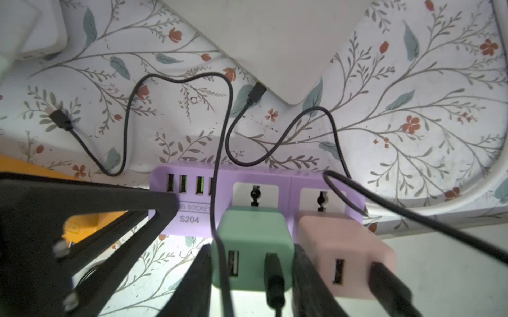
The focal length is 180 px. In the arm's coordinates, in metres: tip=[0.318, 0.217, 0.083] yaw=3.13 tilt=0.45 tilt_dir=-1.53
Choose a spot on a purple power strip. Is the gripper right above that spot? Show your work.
Purple power strip: pixel (286, 178)
Going straight down, the gripper lands at: (252, 256)
Gap right in the image: about 0.024 m
Gap up in the image: about 0.034 m
Image right, in the arm's axes = (cos(yaw), sin(yaw)) = (cos(3.13), sin(3.13)) = (-1.000, 0.012)
Image up, in the arm's axes = (-sin(yaw), cos(yaw)) = (-0.012, -1.000)
Move = gap right * image right + gap up * image up = 0.024 * (-1.000, 0.012) + 0.034 * (-0.012, -1.000) = (-0.024, -0.034) m
Goal = tip + move = (0.318, 0.217) + (-0.024, -0.034) = (0.294, 0.183) m
Length of the move = sqrt((-0.024)^2 + (-0.034)^2) = 0.042 m
Lined up (within 0.02 m)? 0.042 >= 0.02, so no
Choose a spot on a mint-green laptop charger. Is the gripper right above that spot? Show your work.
Mint-green laptop charger: pixel (253, 233)
Going straight down, the gripper lands at: (252, 256)
Gap right in the image: about 0.000 m
Gap up in the image: about 0.013 m
Image right, in the arm's axes = (cos(yaw), sin(yaw)) = (cos(3.13), sin(3.13)) = (-1.000, 0.012)
Image up, in the arm's axes = (-sin(yaw), cos(yaw)) = (-0.012, -1.000)
Move = gap right * image right + gap up * image up = 0.000 * (-1.000, 0.012) + 0.013 * (-0.012, -1.000) = (0.000, -0.013) m
Goal = tip + move = (0.318, 0.217) + (0.000, -0.013) = (0.318, 0.204) m
Length of the move = sqrt(0.000^2 + (-0.013)^2) = 0.013 m
Lined up (within 0.02 m)? 0.013 < 0.02, so yes
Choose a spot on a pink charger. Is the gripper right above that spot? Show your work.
Pink charger: pixel (343, 255)
Going straight down, the gripper lands at: (252, 256)
Gap right in the image: about 0.047 m
Gap up in the image: about 0.003 m
Image right, in the arm's axes = (cos(yaw), sin(yaw)) = (cos(3.13), sin(3.13)) = (-1.000, 0.012)
Image up, in the arm's axes = (-sin(yaw), cos(yaw)) = (-0.012, -1.000)
Move = gap right * image right + gap up * image up = 0.047 * (-1.000, 0.012) + 0.003 * (-0.012, -1.000) = (-0.047, -0.002) m
Goal = tip + move = (0.318, 0.217) + (-0.047, -0.002) = (0.271, 0.215) m
Length of the move = sqrt((-0.047)^2 + (-0.002)^2) = 0.047 m
Lined up (within 0.02 m)? 0.047 >= 0.02, so no
